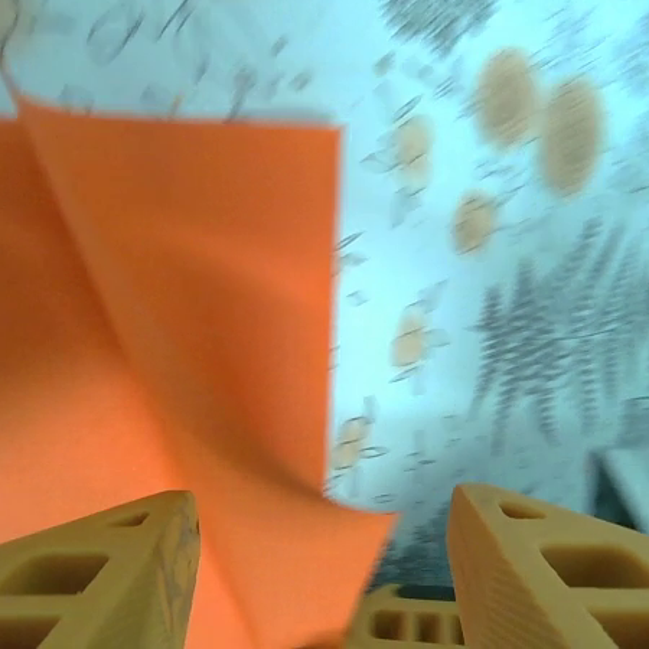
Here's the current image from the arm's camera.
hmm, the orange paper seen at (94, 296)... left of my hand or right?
left
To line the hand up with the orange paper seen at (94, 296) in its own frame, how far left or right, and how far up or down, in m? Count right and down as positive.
-0.046, -0.024
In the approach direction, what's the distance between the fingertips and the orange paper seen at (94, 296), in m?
0.033
